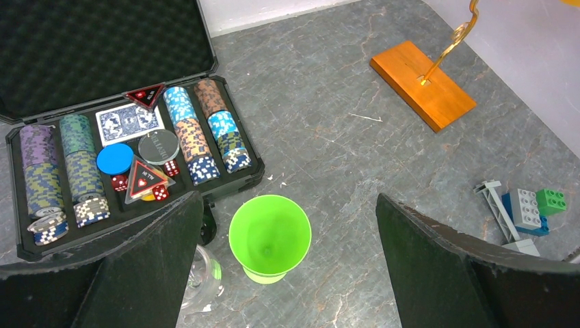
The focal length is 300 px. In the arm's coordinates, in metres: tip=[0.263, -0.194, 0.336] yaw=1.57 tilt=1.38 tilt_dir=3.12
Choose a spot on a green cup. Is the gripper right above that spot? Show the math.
Green cup: at (271, 231)
Spot straight below the gripper: (269, 281)
Gap right in the image ≈ -0.002 m
Gap up in the image ≈ 0.049 m
Image right, in the arm's axes = (cos(yaw), sin(yaw)) = (cos(1.57), sin(1.57)) = (0.001, 1.000)
Image up, in the arm's axes = (-sin(yaw), cos(yaw)) = (-1.000, 0.001)
Move = gap right · image right + gap up · image up = -0.002 · (0.001, 1.000) + 0.049 · (-1.000, 0.001) = (-0.049, -0.002) m
Goal = tip + move = (0.263, -0.194) + (-0.049, -0.002) = (0.214, -0.196) m
Distance to move = √((-0.049)² + (-0.002)²) = 0.049 m
Lined up (within 0.02 m)? 0.049 ≥ 0.02, so no
